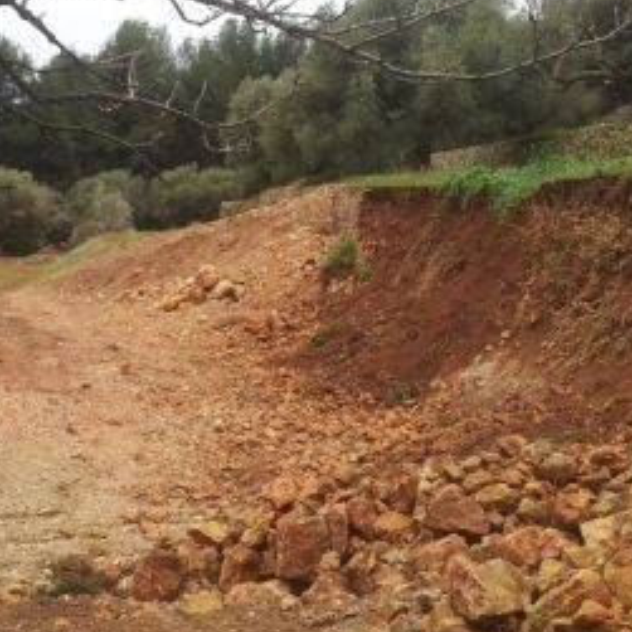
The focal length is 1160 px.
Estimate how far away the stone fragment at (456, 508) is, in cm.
577.1
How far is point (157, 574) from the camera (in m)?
5.975
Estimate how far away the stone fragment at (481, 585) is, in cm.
448.0
